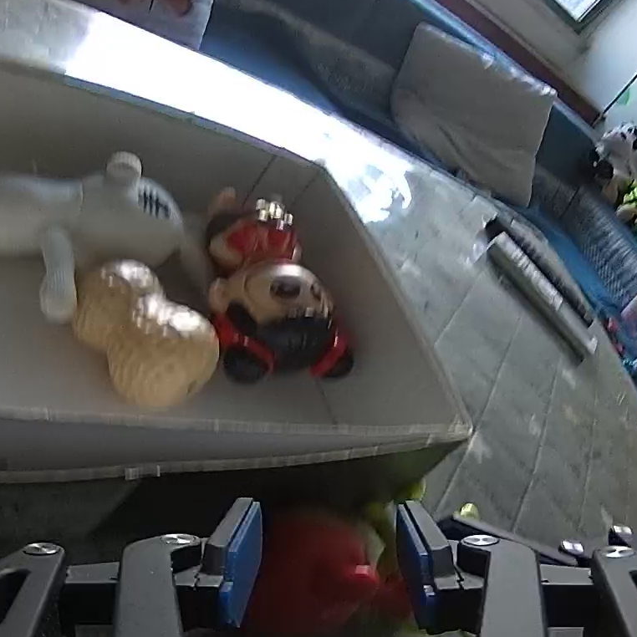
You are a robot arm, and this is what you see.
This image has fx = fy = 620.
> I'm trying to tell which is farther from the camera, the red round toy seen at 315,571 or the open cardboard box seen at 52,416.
the red round toy
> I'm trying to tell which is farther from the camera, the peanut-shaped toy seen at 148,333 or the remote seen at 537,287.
the remote
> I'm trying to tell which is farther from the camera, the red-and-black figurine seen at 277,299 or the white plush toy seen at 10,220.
the red-and-black figurine
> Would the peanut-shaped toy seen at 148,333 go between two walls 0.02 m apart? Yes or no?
no
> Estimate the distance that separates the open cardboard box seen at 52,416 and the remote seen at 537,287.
0.553 m
